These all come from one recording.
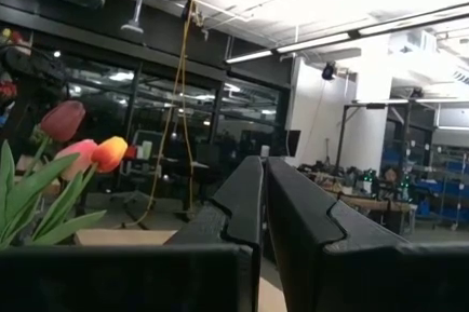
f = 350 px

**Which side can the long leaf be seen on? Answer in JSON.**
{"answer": "left"}

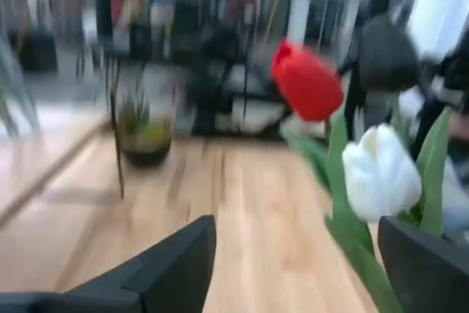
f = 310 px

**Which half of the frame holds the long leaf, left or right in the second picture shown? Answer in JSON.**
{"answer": "right"}

